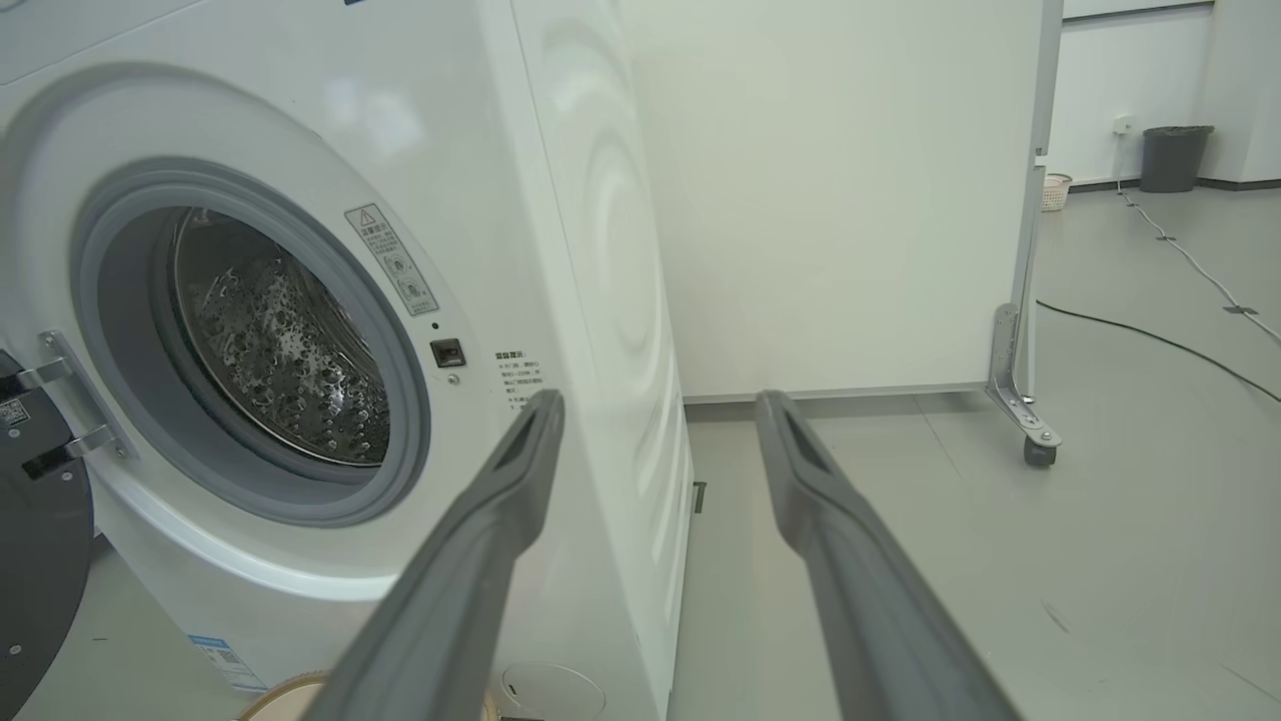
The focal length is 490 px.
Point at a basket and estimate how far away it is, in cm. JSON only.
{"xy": [1056, 201], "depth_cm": 235.5}
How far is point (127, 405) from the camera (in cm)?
45.0
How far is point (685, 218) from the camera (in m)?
0.892
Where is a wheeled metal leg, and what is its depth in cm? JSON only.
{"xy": [1043, 442], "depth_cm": 79.1}
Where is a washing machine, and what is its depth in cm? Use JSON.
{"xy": [331, 248], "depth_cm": 34.3}
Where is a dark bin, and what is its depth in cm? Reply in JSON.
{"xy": [1172, 143], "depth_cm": 228.2}
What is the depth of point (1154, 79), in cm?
232.7
